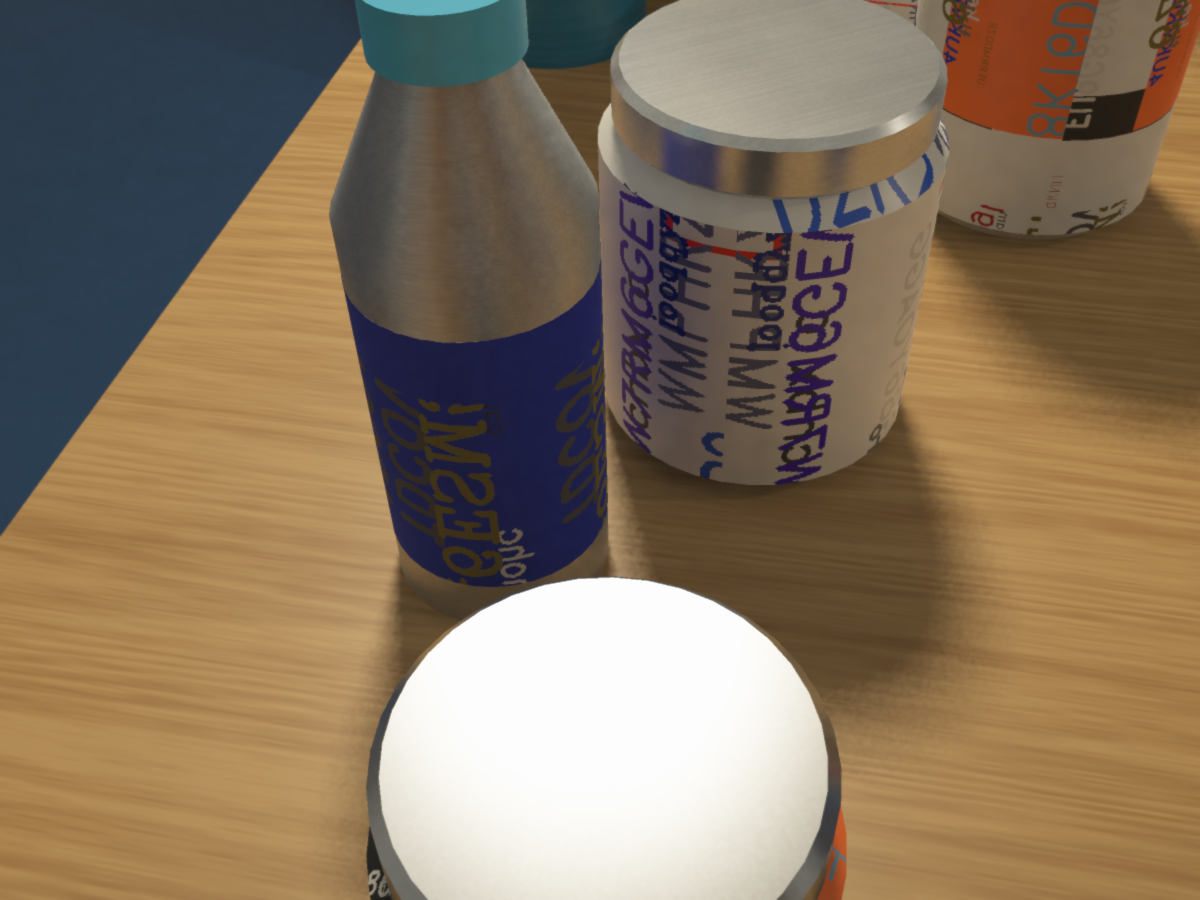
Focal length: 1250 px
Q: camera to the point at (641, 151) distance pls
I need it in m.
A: 0.282
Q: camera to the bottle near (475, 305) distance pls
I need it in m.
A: 0.236
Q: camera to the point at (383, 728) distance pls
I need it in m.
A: 0.170
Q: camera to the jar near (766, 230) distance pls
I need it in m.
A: 0.273
